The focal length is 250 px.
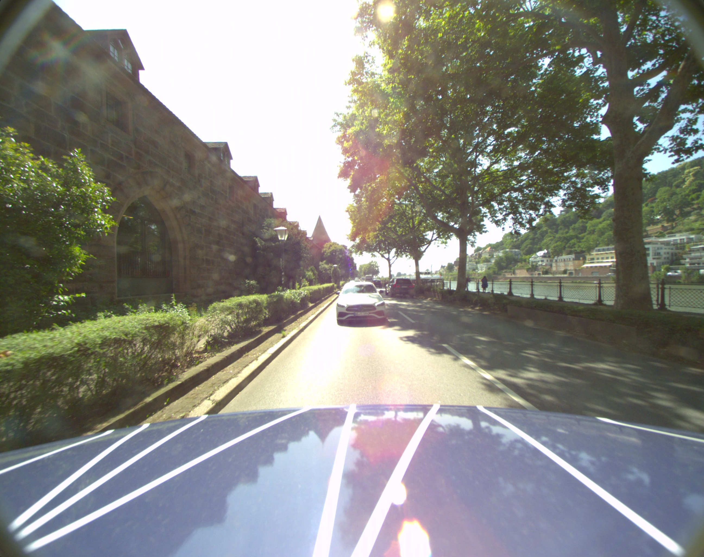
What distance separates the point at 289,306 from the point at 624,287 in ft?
34.2

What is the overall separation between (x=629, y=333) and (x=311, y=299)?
1164 cm

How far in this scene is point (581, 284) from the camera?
13.1 m

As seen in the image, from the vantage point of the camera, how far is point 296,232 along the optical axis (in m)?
19.2

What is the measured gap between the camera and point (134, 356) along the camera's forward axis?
2736 mm

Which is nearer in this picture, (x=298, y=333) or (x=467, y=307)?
(x=298, y=333)

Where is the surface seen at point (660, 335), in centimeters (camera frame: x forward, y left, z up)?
(487, -606, -106)

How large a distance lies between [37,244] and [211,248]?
9.91 meters

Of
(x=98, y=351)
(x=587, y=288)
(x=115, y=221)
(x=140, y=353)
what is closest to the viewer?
(x=98, y=351)

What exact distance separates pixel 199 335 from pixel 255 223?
18.3 m

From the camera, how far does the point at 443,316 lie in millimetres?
10733

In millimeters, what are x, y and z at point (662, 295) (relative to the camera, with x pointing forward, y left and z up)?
(10227, -12802, -587)

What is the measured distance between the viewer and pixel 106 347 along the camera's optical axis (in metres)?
2.52

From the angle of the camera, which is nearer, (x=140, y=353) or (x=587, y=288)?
(x=140, y=353)

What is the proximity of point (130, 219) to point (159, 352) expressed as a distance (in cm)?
970

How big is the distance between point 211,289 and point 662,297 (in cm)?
2128

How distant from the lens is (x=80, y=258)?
5.45m

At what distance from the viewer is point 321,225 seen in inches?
2927

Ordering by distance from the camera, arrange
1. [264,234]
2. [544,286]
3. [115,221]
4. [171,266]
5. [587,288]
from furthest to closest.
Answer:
[264,234] → [544,286] → [587,288] → [171,266] → [115,221]

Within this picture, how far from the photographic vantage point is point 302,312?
420 inches

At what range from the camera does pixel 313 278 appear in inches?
1458

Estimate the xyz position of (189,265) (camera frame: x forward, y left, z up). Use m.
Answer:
(12.22, 8.10, 0.75)

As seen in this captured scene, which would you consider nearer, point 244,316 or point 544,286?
point 244,316
